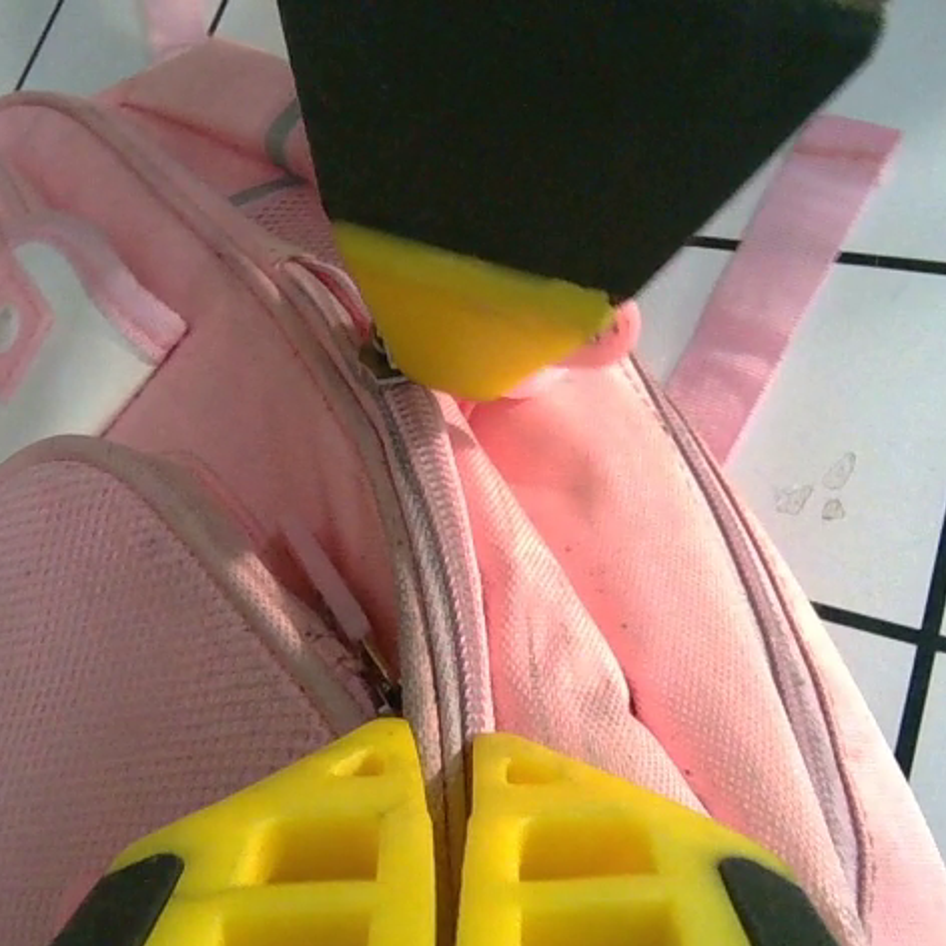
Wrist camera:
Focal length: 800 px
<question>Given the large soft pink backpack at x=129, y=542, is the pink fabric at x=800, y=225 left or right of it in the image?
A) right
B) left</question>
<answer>A) right</answer>
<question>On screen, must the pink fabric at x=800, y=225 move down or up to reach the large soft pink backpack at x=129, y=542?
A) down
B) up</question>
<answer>A) down</answer>
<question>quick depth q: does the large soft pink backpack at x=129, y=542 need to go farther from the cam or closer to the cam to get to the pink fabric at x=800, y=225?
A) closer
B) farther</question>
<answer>B) farther</answer>
